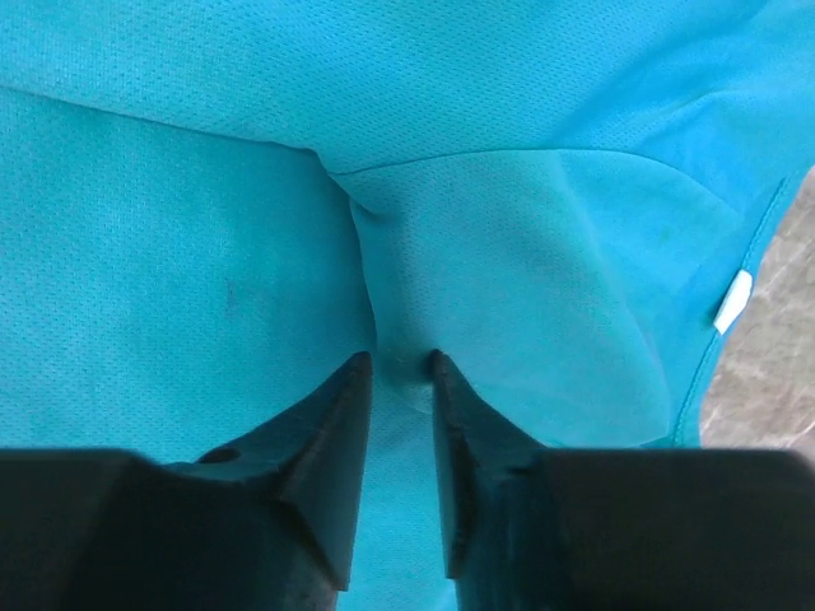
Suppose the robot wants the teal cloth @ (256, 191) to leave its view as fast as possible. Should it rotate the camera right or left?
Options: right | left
right
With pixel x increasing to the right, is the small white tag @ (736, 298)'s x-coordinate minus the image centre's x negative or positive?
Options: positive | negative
positive
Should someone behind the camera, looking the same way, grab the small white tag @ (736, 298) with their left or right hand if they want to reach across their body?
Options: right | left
left
